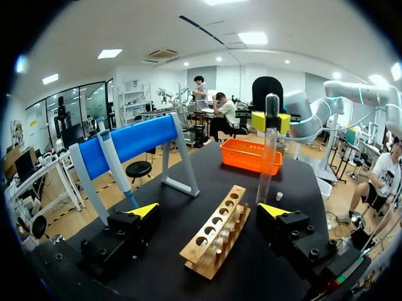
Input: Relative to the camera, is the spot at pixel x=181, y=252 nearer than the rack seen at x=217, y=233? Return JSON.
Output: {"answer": true}
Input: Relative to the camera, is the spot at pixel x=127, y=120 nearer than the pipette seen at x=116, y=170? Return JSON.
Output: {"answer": false}
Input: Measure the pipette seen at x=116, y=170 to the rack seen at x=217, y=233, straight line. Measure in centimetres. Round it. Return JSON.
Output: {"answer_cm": 22}
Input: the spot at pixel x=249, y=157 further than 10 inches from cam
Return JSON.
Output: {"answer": true}
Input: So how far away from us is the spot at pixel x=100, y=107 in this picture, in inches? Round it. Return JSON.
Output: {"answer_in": 150}
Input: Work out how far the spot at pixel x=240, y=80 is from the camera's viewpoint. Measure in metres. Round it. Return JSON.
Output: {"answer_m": 4.66}
